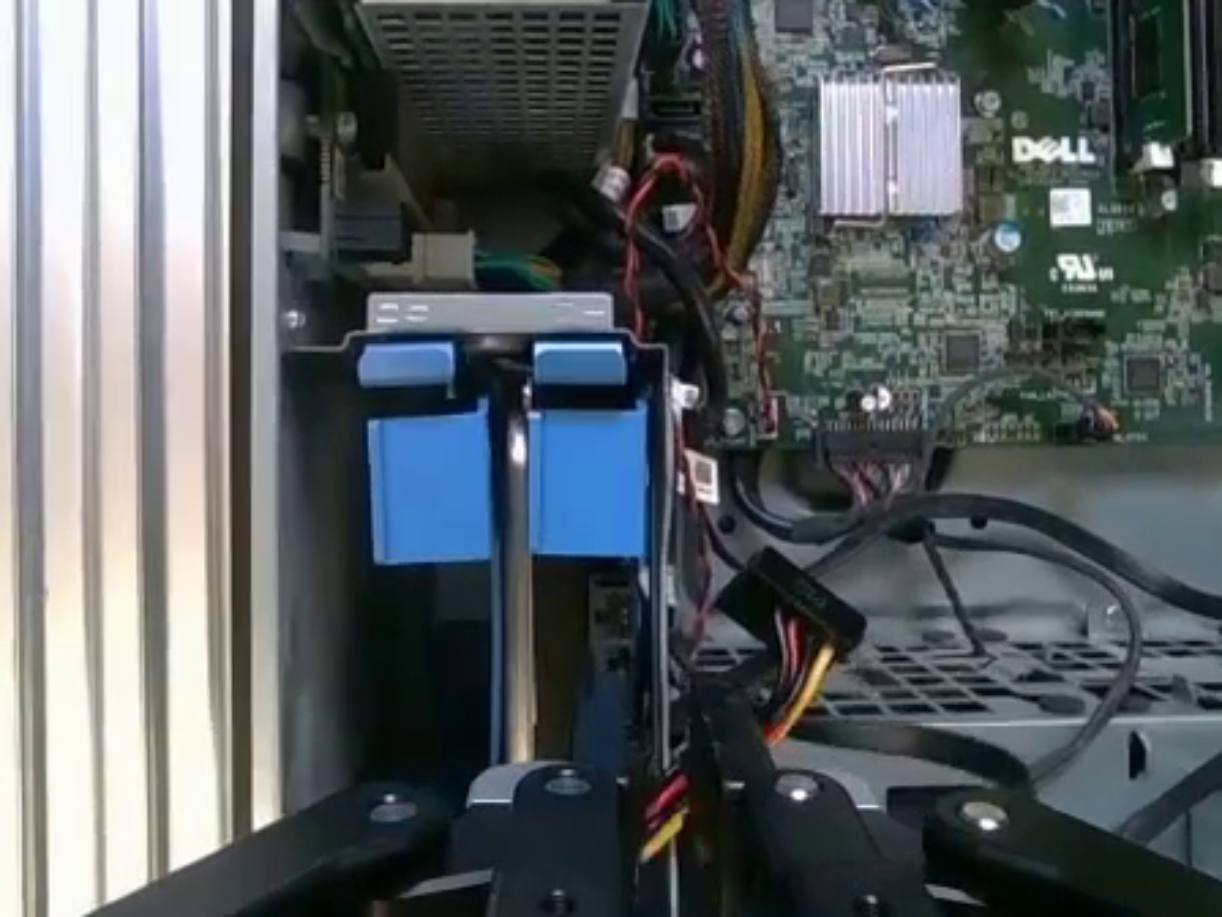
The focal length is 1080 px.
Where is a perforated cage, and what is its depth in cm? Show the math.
Pixel: (497, 77)
Edges: (398, 81), (625, 83)
Span in pixels = sqrt((625 - 398)**2 + (83 - 81)**2) = 227 px
True span ~ 4.9 cm
Depth = focal length * true span / span in pixels = 1080 * 4.9 / 227 = 23.3 cm
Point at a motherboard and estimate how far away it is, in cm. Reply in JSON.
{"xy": [1187, 211], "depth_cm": 34.2}
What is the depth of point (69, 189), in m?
0.342
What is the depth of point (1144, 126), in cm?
32.8
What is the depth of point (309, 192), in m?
0.207
